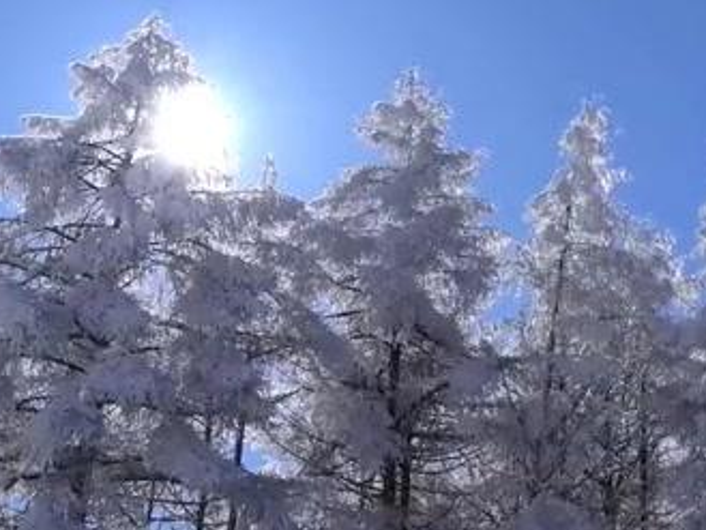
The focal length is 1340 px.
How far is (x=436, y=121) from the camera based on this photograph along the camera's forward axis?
20915 mm

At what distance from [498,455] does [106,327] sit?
637 centimetres

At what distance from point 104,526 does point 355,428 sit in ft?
12.6

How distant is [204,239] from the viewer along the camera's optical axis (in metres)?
17.5

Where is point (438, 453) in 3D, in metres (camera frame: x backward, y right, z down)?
(-19.43, 1.24, 2.71)

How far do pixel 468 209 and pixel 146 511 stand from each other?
260 inches

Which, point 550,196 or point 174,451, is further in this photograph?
point 550,196

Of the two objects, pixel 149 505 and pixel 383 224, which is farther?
pixel 383 224

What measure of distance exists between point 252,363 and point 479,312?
469 centimetres

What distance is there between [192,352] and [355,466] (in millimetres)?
3948

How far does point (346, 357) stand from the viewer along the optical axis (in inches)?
696

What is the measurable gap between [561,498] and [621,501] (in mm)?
2809

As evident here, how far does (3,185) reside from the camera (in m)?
17.0

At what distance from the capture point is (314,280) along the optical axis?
19.2m

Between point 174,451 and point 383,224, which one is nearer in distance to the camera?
point 174,451

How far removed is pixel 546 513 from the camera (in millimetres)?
17464

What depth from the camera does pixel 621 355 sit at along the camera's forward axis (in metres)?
19.3

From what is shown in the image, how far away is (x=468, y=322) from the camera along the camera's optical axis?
20.8 meters

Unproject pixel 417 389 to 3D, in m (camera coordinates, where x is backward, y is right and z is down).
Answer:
(-19.18, 0.92, 1.77)

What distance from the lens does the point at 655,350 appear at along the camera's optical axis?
18509mm

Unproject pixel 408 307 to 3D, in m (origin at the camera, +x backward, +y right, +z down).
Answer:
(-18.69, 0.78, 0.59)
